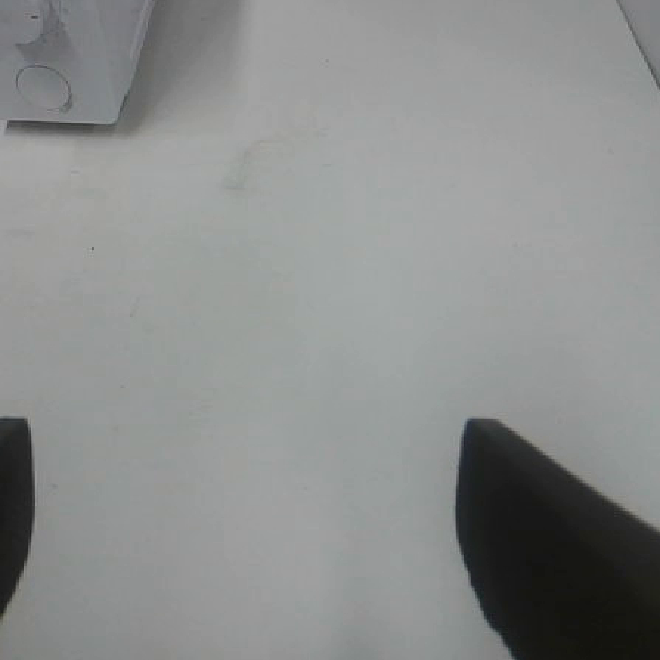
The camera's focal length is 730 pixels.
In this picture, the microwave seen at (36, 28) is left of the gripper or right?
Left
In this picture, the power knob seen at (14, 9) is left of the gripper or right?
Left
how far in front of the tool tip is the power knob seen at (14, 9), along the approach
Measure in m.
Around 0.361 m
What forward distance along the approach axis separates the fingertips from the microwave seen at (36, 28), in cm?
Around 36.7 cm
